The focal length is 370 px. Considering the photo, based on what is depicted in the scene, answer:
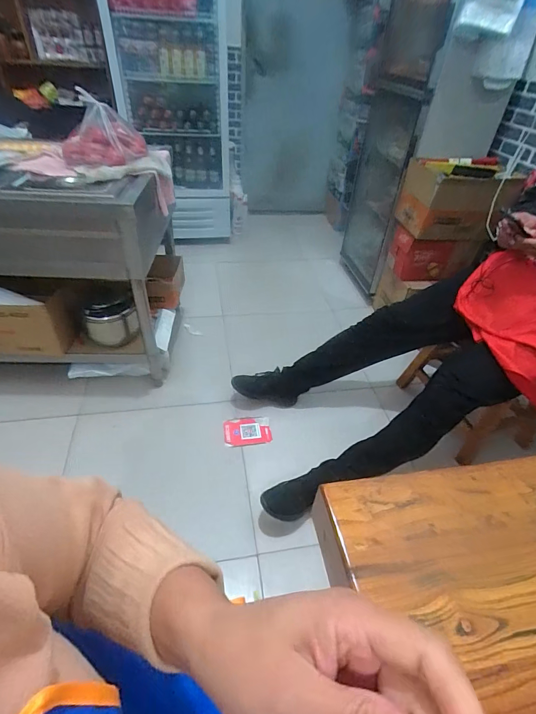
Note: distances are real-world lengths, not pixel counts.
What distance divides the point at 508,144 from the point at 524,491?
6.133 feet

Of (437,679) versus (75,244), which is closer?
(437,679)

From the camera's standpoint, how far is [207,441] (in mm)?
1401

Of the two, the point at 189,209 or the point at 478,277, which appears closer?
the point at 478,277

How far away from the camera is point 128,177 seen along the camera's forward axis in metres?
1.19

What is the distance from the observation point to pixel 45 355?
4.629 ft

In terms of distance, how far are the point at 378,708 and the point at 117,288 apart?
4.348 feet

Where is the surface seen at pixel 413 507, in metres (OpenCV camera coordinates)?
(0.164, 0.170, 0.415)

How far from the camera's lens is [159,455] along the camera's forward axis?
4.482ft

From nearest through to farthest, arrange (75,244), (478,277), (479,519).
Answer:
(479,519), (75,244), (478,277)

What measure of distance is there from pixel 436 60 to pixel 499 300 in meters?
1.02

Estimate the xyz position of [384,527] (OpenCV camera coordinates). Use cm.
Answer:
(12.5, 18.3, 39.5)

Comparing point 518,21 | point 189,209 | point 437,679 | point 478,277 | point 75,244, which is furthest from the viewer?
point 189,209

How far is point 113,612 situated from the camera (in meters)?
0.26

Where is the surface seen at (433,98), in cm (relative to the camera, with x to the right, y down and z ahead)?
(69.3, -108.6, 154.1)

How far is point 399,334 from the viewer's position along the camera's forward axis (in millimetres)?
1317

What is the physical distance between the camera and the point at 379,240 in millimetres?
1998

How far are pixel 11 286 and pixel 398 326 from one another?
1364mm

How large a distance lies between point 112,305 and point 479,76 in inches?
66.22

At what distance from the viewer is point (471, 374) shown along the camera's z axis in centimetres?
114.2

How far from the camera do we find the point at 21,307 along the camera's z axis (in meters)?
1.27

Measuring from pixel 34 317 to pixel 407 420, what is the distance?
51.68 inches

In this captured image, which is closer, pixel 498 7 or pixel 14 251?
pixel 14 251
